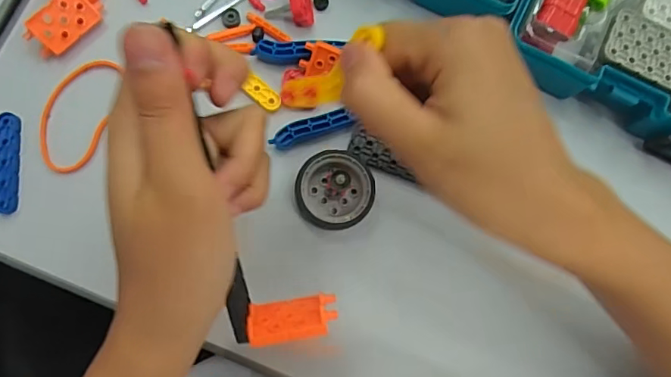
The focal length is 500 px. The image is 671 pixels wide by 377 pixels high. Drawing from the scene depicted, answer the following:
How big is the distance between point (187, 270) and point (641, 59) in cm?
29.9

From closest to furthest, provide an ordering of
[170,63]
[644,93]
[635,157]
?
[170,63], [644,93], [635,157]

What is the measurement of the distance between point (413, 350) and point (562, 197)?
16.2cm

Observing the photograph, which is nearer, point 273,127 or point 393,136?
point 393,136

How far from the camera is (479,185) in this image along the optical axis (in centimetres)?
19.6

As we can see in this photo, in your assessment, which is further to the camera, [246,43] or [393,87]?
[246,43]

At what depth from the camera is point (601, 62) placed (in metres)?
0.311

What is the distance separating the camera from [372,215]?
1.065 feet

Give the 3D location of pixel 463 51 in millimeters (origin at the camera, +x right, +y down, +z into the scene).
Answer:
(48, -52, 188)

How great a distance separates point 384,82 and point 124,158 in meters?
0.101

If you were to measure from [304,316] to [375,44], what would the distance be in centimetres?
13.6

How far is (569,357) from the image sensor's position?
0.319 metres

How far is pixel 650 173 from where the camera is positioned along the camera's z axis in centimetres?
34.6

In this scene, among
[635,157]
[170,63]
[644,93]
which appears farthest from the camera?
[635,157]

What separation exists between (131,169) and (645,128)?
321mm

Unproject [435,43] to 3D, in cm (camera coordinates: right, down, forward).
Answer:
(3.8, -5.6, 19.1)

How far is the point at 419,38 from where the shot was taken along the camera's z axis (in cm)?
19.6

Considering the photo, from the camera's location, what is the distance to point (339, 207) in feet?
1.044

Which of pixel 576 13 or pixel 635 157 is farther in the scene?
pixel 635 157

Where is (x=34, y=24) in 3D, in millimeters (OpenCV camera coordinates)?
(-187, -102, 310)

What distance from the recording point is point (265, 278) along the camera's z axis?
315mm

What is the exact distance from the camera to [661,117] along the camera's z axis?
1.029ft

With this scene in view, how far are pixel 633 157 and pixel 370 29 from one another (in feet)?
0.793
